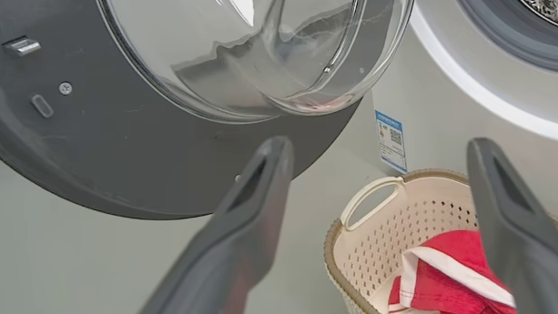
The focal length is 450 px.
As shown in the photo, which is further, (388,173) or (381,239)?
(388,173)

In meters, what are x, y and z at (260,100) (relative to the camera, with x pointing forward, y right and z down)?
(0.335, -0.013, -0.042)

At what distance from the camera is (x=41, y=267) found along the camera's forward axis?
799 mm

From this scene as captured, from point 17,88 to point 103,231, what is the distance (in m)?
0.627

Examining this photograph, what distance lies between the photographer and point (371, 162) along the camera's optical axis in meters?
0.848

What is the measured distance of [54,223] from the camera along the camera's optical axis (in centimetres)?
88.2

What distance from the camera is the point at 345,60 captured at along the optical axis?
351 millimetres

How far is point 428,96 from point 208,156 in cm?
35.9

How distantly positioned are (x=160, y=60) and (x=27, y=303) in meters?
0.593

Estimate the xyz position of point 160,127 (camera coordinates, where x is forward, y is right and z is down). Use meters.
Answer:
(0.318, -0.078, -0.020)

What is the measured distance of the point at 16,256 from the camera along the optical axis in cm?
83.4

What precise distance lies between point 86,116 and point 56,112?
0.051 ft

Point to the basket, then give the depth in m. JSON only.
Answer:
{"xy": [363, 239], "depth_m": 0.557}

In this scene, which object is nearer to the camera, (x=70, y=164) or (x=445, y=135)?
(x=70, y=164)

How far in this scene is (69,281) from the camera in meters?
0.762

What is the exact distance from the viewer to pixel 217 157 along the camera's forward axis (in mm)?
364

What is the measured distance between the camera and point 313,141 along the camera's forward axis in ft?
1.367
